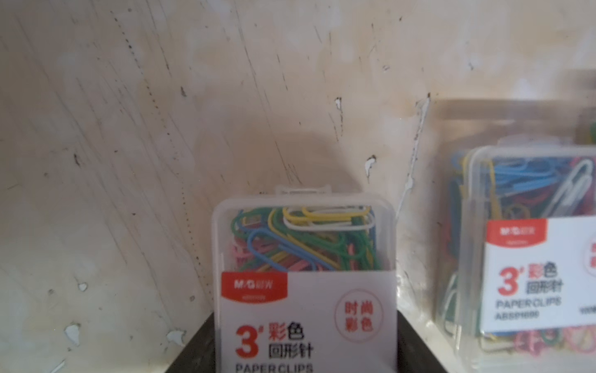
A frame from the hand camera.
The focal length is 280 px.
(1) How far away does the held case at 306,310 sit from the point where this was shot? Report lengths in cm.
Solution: 7.2 centimeters
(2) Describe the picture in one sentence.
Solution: Two clear boxes of colourful paper clips are on a worn, scratched cream surface, with one box between dark gripper fingers at the bottom edge.
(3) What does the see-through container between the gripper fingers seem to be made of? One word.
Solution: Plastic
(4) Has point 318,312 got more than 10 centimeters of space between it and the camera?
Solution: No
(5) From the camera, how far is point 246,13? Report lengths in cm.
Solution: 8.6 centimeters
